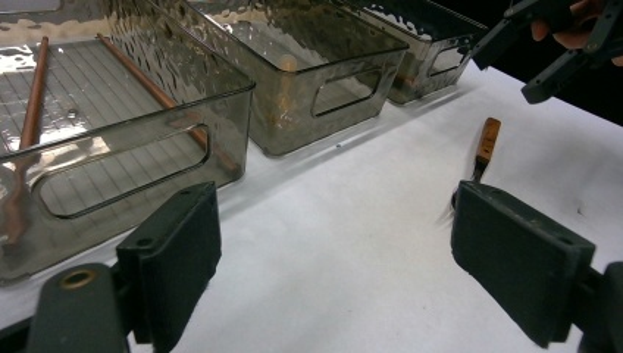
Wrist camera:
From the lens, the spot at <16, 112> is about 240 mm away.
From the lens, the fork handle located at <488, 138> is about 331 mm away.
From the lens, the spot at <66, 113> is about 248 mm away.
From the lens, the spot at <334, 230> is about 221 mm away.
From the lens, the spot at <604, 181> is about 339 mm away.
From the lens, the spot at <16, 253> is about 147 mm away.
